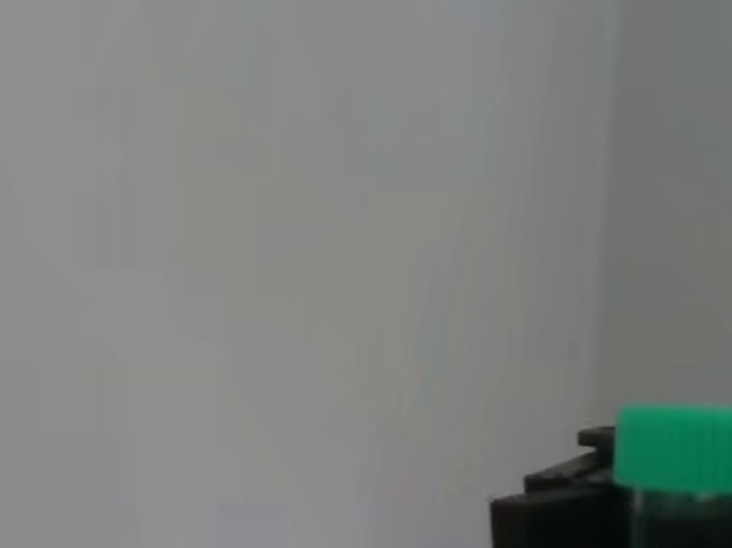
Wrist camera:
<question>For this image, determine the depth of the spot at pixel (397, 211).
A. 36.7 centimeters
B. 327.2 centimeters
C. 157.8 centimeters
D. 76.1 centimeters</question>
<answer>D</answer>
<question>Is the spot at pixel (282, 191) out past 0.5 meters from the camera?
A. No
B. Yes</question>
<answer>B</answer>
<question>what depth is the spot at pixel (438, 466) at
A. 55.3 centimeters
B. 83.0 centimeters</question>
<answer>B</answer>
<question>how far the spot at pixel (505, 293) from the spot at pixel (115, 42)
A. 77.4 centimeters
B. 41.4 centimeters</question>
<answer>B</answer>
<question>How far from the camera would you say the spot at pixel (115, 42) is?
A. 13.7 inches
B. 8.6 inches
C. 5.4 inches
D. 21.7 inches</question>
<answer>D</answer>
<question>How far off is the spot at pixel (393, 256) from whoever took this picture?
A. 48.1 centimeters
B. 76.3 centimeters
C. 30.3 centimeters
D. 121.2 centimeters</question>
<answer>B</answer>
